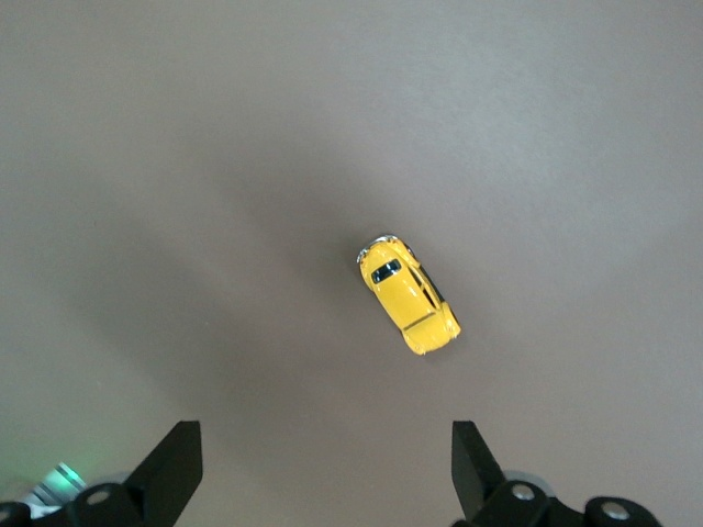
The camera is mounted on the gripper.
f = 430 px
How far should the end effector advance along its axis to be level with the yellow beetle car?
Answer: about 179 millimeters
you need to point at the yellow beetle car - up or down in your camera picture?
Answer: up
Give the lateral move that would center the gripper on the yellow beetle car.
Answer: 51 millimeters to the right
